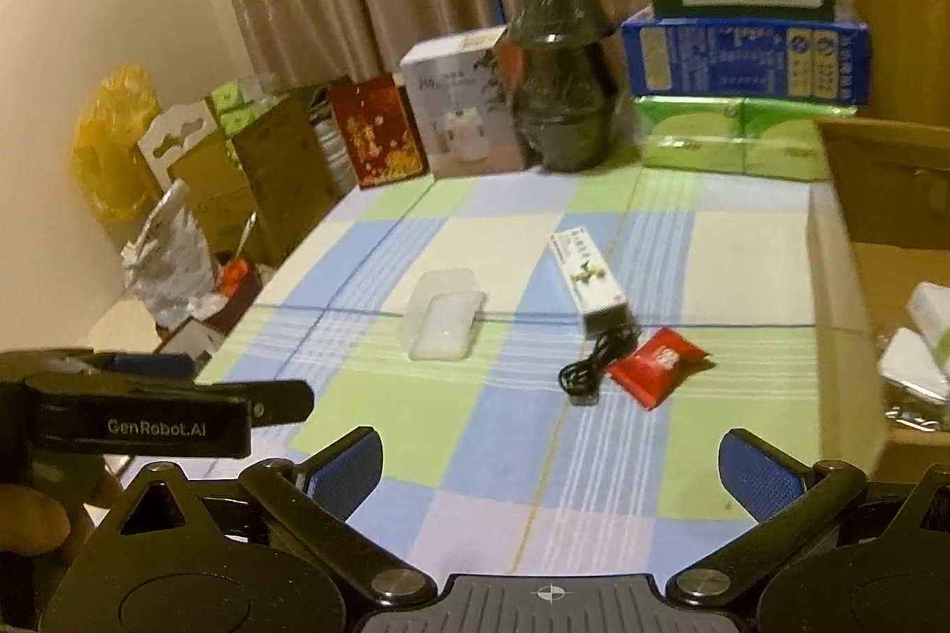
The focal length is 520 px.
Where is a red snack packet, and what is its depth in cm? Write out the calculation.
Position in the image: (649, 373)
Endpoints: (640, 347), (677, 384)
Span in pixels = sqrt((677 - 640)^2 + (384 - 347)^2) = 52 px
Physical span ≈ 3.7 cm
Depth = focal length * physical span / span in pixels = 520 * 3.7 / 52 = 37.0 cm
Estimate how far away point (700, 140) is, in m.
0.552
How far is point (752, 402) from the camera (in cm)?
33.3
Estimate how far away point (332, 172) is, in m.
1.485
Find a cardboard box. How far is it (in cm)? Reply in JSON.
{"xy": [673, 56], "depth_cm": 50.5}
